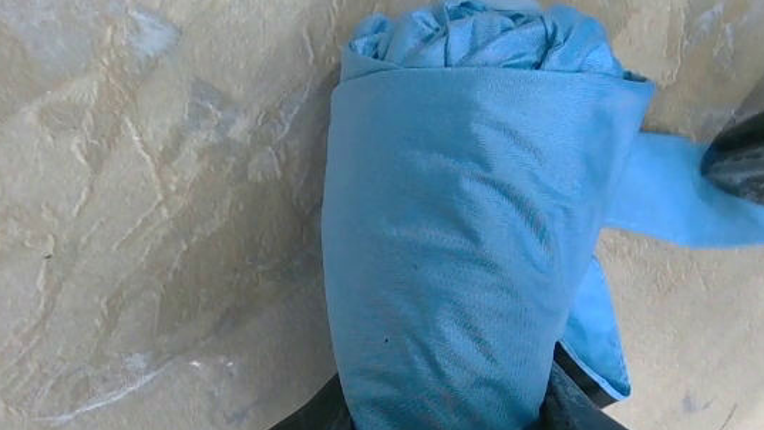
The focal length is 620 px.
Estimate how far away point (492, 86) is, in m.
0.095
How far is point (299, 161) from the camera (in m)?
0.130
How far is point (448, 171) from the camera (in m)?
0.096
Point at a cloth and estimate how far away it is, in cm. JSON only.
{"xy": [494, 157], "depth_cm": 9.6}
